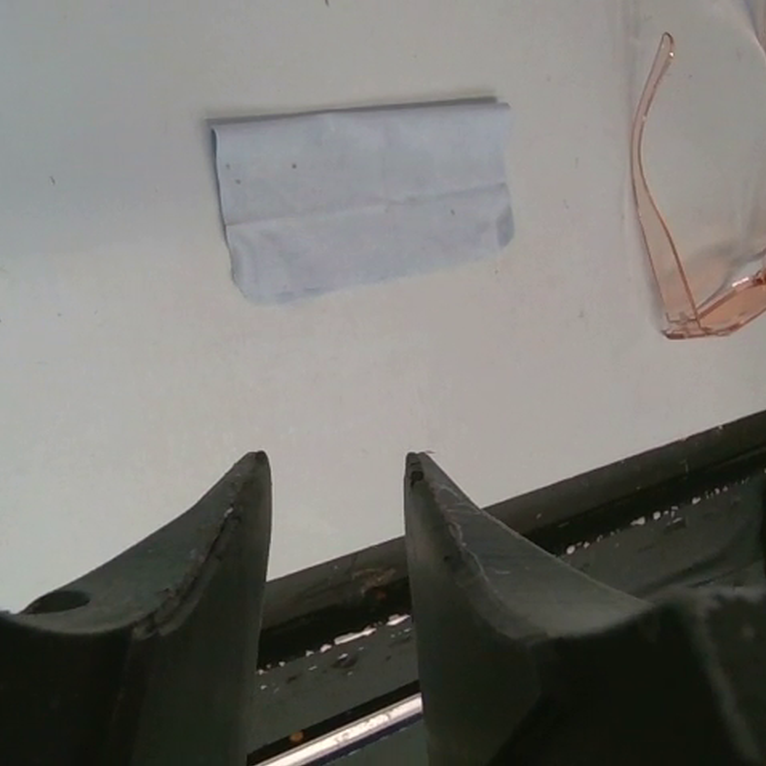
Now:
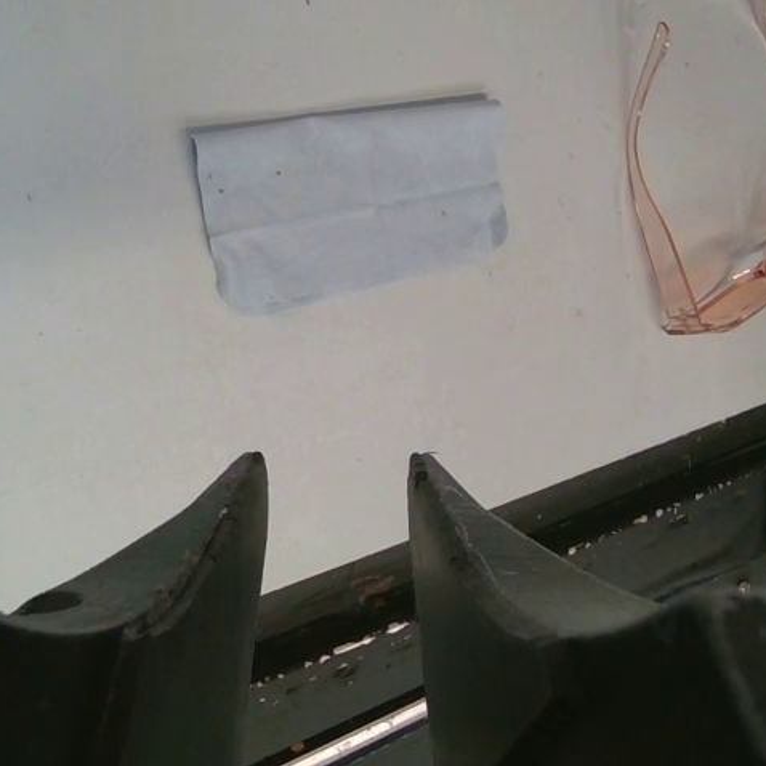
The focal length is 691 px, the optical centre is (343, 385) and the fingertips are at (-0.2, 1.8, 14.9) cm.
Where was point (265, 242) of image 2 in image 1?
[279, 233]
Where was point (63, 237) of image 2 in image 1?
[85, 221]
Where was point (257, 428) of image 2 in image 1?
[266, 417]
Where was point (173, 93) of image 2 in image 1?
[196, 86]
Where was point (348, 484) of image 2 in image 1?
[353, 475]
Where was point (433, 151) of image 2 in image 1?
[444, 151]
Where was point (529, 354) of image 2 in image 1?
[532, 353]
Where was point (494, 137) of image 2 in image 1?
[503, 139]
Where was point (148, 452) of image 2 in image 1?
[159, 436]
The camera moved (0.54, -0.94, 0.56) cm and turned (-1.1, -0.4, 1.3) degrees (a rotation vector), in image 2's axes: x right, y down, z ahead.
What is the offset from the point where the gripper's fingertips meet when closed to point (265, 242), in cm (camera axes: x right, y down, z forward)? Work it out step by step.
Same point in image 1: (279, 233)
Lens distortion: small
Corrected for the turn = (279, 233) rotated by (1.1, 0.4, -1.3) degrees = (280, 221)
Disparity in y = 221 - 242 = -21 px
Pixels from centre = 221 - 385 = -164 px
Depth = (focal length × move down - pixels from centre × move ahead) / disparity = (691 × (-0.94) - (-164) × 0.56) / (-21) = (-649.54 - (-91.84)) / (-21) = -557.7 / (-21) = 26.6 cm
Right of the camera = (x - centre x) × depth / focal length = (265 - 343) × 26.6 / 691 = -3.0 cm
Down from the camera = (y - centre y) × depth / focal length = (242 - 385) × 26.6 / 691 = -5.5 cm
Offset = (right, down, depth) - fingertips = (-3.0, -5.5, 26.6) - (-0.2, 1.8, 14.9) = (-2.8, -7.3, 11.7) cm
Would closing now pinch that exact spot? no
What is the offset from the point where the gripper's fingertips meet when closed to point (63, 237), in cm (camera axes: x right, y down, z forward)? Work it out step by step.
Same point in image 1: (85, 221)
Lens distortion: small
Corrected for the turn = (85, 221) rotated by (1.1, 0.4, -1.3) degrees = (85, 213)
Disparity in y = 213 - 237 = -24 px
Pixels from centre = 213 - 385 = -172 px
Depth = (focal length × move down - pixels from centre × move ahead) / disparity = (691 × (-0.94) - (-172) × 0.56) / (-24) = (-649.54 - (-96.32)) / (-24) = -553.22 / (-24) = 23.1 cm
Right of the camera = (x - centre x) × depth / focal length = (63 - 343) × 23.1 / 691 = -9.4 cm
Down from the camera = (y - centre y) × depth / focal length = (237 - 385) × 23.1 / 691 = -4.9 cm
Offset = (right, down, depth) - fingertips = (-9.4, -4.9, 23.1) - (-0.2, 1.8, 14.9) = (-9.2, -6.7, 8.2) cm
Would closing now pinch that exact spot? no
